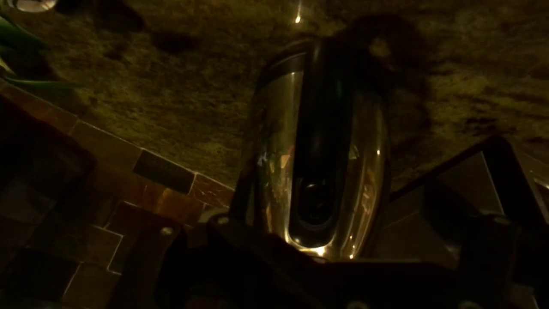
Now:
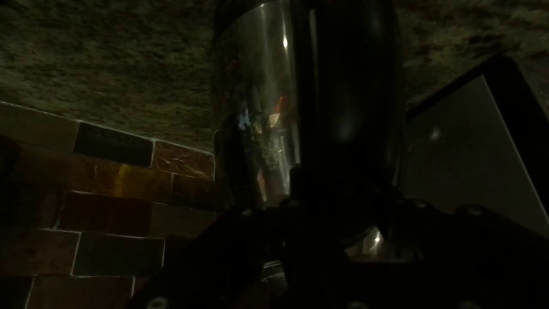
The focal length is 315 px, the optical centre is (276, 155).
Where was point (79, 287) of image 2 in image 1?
[111, 281]
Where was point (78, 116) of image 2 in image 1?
[142, 145]
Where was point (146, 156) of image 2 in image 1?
[187, 185]
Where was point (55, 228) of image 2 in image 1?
[104, 228]
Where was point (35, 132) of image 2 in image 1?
[109, 151]
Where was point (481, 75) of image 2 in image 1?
[480, 151]
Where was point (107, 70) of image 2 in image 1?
[172, 111]
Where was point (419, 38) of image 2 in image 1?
[421, 114]
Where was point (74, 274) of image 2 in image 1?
[110, 269]
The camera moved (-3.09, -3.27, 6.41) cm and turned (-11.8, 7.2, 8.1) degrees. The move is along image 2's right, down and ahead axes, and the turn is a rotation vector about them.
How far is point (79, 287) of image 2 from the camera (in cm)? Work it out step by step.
In image 1: (111, 281)
Lens distortion: small
Corrected for the turn = (111, 281) rotated by (11.8, -7.2, -8.1) degrees = (86, 241)
Parallax in y = 241 - 287 = -46 px
Pixels from centre = 241 - 155 = 86 px
Depth = (focal length × move down - pixels from centre × move ahead) / parallax = (315 × (-3.27) - 86 × 6.41) / (-46) = (-1030.05 - 551.26) / (-46) = -1581.31 / (-46) = 34.4 cm
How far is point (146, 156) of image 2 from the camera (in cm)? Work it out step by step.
In image 1: (187, 185)
Lens distortion: small
Corrected for the turn = (187, 185) rotated by (11.8, -7.2, -8.1) degrees = (143, 136)
Parallax in y = 136 - 156 = -20 px
Pixels from centre = 136 - 155 = -19 px
Depth = (focal length × move down - pixels from centre × move ahead) / parallax = (315 × (-3.27) - (-19) × 6.41) / (-20) = (-1030.05 - (-121.79)) / (-20) = -908.26 / (-20) = 45.4 cm
